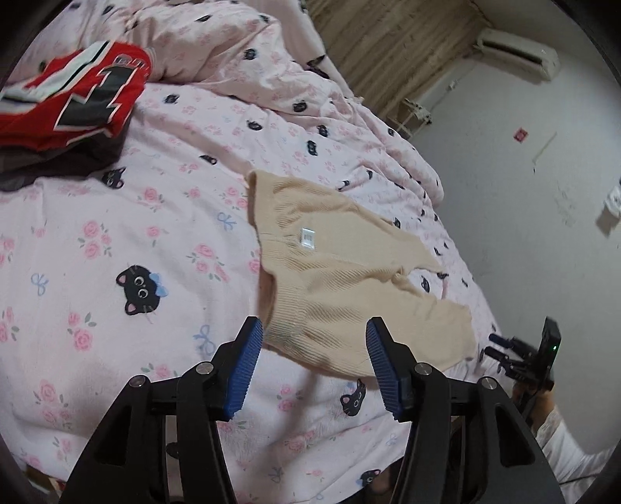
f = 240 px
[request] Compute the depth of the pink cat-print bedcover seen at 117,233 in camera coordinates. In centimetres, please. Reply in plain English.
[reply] Relative to the camera, the pink cat-print bedcover seen at 117,233 sits at a depth of 12.0 cm.
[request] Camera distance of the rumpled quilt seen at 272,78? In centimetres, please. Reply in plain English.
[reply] The rumpled quilt seen at 272,78 lies at roughly 35.2 cm from the camera.
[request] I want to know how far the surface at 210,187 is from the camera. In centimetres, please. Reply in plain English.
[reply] From the viewpoint of this photo, the surface at 210,187 is 21.1 cm away.
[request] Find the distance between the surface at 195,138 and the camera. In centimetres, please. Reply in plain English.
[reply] From the lens, the surface at 195,138 is about 23.3 cm away.
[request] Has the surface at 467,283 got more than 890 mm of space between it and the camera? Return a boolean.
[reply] False
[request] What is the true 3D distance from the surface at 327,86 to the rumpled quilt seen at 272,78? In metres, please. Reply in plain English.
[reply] From the surface at 327,86 to the rumpled quilt seen at 272,78 it is 0.164 m.
